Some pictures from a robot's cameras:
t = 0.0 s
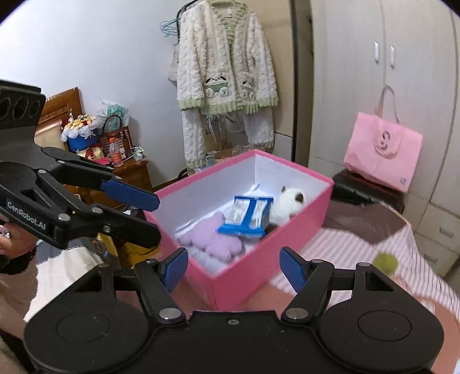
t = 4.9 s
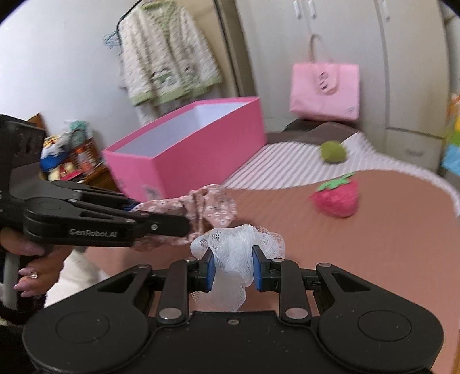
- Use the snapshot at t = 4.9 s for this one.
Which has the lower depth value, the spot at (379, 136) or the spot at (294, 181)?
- the spot at (294, 181)
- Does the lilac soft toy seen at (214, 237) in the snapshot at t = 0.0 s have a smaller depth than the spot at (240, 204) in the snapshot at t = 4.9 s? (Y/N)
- N
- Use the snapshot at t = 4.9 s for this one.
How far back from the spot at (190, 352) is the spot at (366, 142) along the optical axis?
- ~442mm
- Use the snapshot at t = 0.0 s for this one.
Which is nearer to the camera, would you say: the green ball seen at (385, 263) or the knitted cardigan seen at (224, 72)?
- the green ball
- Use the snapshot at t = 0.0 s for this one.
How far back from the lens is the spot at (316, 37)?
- ~725mm
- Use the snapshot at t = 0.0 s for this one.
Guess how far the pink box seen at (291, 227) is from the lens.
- ~295mm
